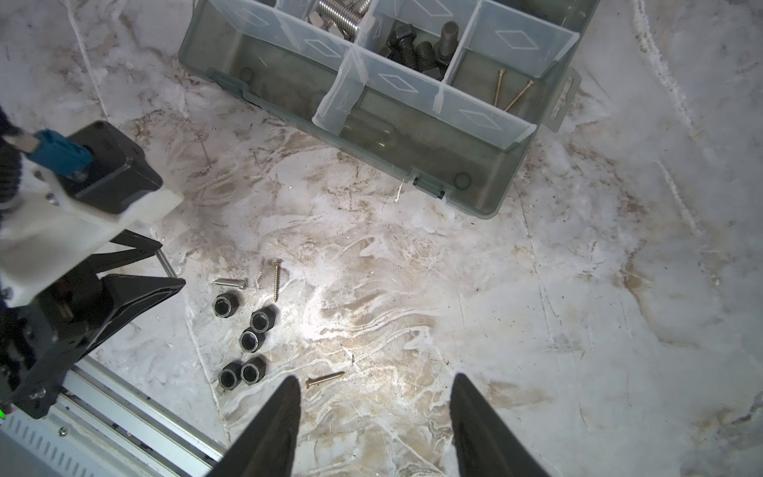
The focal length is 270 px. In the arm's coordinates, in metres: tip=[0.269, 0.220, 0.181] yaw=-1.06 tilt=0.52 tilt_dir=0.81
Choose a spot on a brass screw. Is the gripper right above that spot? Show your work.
Brass screw: pixel (335, 375)
Where the gripper would land: (401, 297)
Offset right in the image: about -0.065 m
Offset up in the image: about -0.073 m
Image right, in the arm's axes = (cos(yaw), sin(yaw)) = (cos(-1.06), sin(-1.06)) = (0.489, -0.872)
Image up, in the arm's axes = (-sin(yaw), cos(yaw)) = (0.872, 0.489)
Move = offset right * image right + offset up * image up = -0.065 * (0.489, -0.872) + (-0.073) * (0.872, 0.489) = (-0.095, 0.021) m
Goal = tip + move = (0.269, 0.220) + (-0.095, 0.021) = (0.174, 0.241) m
Distance to move = sqrt((-0.095)^2 + 0.021^2) = 0.097 m
Lined up (within 0.02 m)? 0.097 >= 0.02, so no
